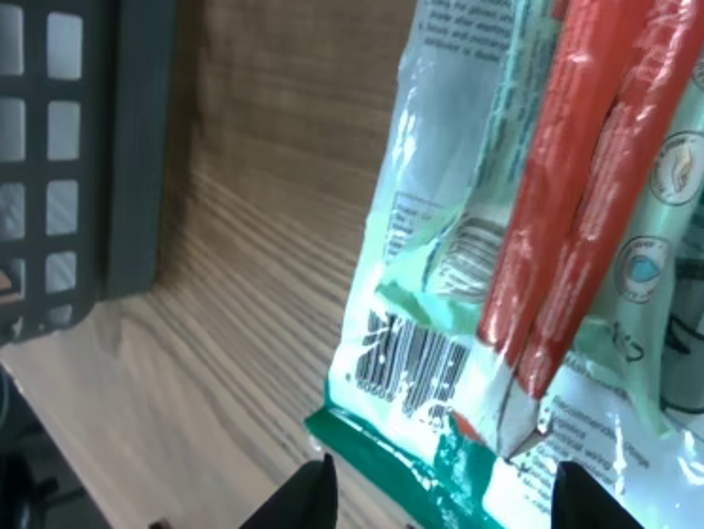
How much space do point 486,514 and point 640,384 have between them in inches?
3.37

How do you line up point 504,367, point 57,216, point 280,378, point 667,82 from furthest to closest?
point 57,216 > point 280,378 > point 504,367 > point 667,82

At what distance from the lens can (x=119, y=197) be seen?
32.8 centimetres

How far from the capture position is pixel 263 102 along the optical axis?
0.266m

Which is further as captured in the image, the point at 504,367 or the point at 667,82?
the point at 504,367

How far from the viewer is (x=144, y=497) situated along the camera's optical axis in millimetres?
422

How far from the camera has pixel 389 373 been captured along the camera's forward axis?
0.197 meters

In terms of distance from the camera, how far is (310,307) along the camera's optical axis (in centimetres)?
25.7

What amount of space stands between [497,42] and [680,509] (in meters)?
0.122

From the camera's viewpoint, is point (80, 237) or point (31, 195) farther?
point (80, 237)

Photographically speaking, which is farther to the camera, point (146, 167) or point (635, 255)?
point (146, 167)

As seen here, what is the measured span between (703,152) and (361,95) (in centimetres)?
14.2

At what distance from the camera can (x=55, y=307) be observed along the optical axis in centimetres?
33.0

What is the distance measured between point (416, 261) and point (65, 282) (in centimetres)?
23.5

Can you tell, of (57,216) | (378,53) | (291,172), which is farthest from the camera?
(57,216)

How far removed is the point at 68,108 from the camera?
292 millimetres

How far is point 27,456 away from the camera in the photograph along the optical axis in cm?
195.8

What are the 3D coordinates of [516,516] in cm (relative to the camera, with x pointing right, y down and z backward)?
(4.6, 7.1, -16.7)

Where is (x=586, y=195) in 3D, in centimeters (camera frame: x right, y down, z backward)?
(4.1, -1.2, -10.2)

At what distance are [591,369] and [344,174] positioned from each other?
0.406 ft

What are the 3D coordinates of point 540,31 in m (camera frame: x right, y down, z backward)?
(0.035, -0.044, -0.111)

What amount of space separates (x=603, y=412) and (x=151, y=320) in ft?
0.956

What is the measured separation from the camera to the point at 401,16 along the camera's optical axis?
20.0 centimetres
